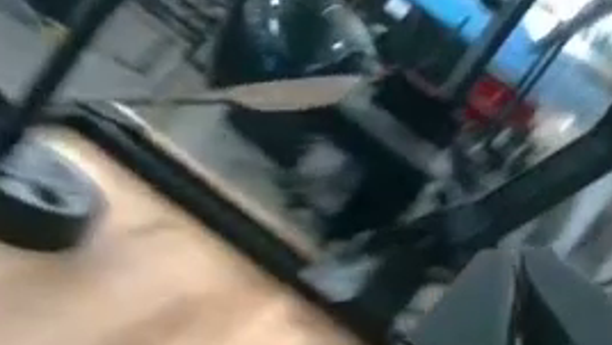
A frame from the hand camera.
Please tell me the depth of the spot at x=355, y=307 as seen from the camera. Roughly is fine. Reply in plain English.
Depth: 81 cm.
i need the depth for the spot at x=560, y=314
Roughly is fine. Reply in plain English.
8 cm, roughly.
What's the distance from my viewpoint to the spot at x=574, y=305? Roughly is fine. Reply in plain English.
Close to 8 cm.
